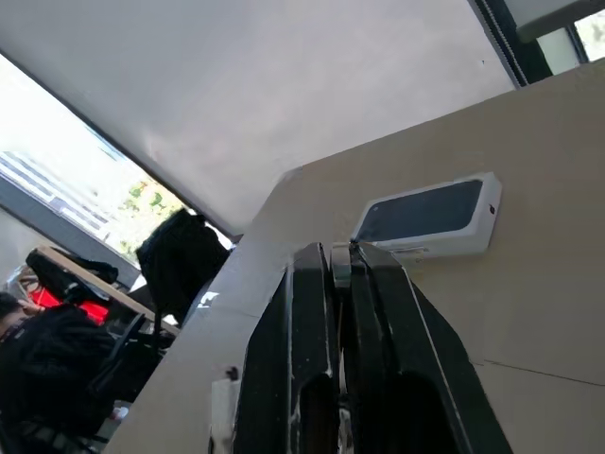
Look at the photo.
Could you check which is nearer to the camera, point (505, 64) or point (561, 77)?

Point (561, 77).

I'd like the distance from the camera to point (216, 293). [millimeters]

777 mm.

Depth reading at point (411, 78)? [millimeters]

754 mm.

Please estimate how far point (352, 57) lies from point (334, 233). [millimeters]

422 mm.

